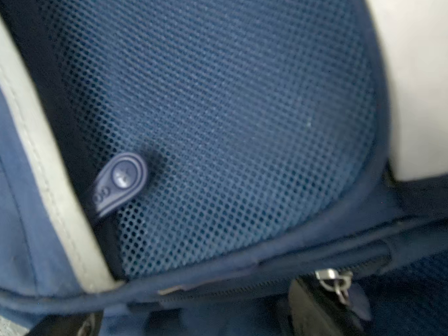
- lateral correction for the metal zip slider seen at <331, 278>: Right
